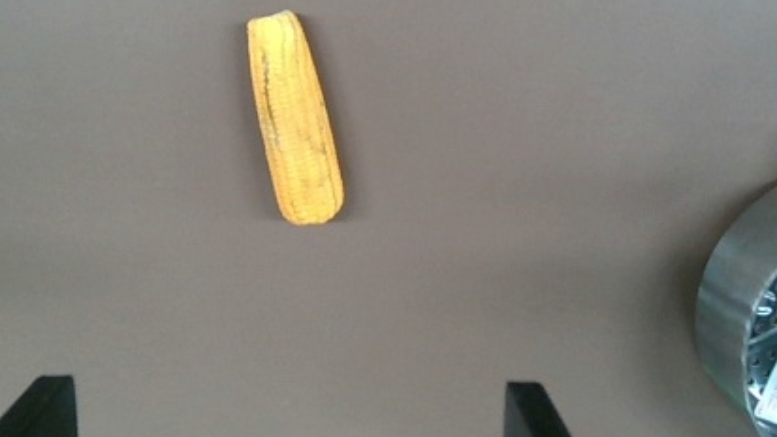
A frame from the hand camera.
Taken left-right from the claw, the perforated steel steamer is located 30.4 centimeters to the right.
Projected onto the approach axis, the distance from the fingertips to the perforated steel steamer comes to 32.4 centimeters.
